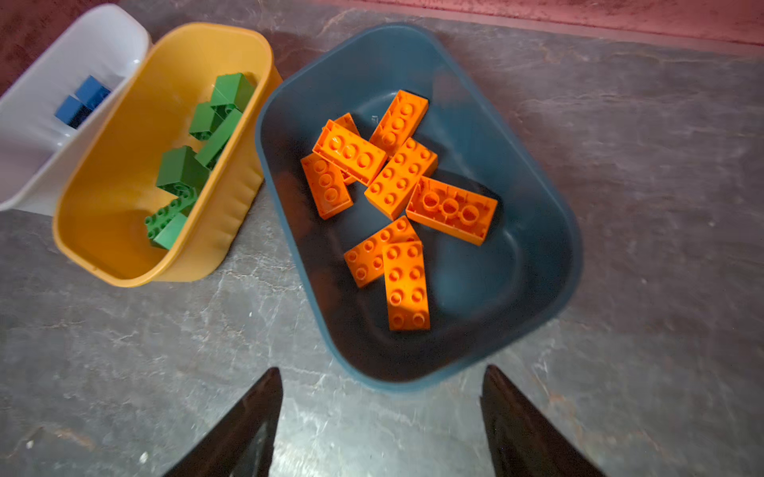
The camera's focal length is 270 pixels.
Question: What side-to-side motion aligns the claw with the yellow tub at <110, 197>? No need to be exact.
Answer: Left 28 centimetres.

Question: what's the forward distance to the green brick at <181, 176> from the fingertips along the gripper's axis
No need to be exact.
Answer: 21 centimetres.

Question: What's the left-right and up-down distance between where the gripper is pointing and the green brick at <181, 176>? No need to be exact.
Answer: Left 19 centimetres, up 1 centimetre.

Question: how far is the yellow tub in front of gripper along the direction its pointing
No need to be exact.
Answer: 21 centimetres.

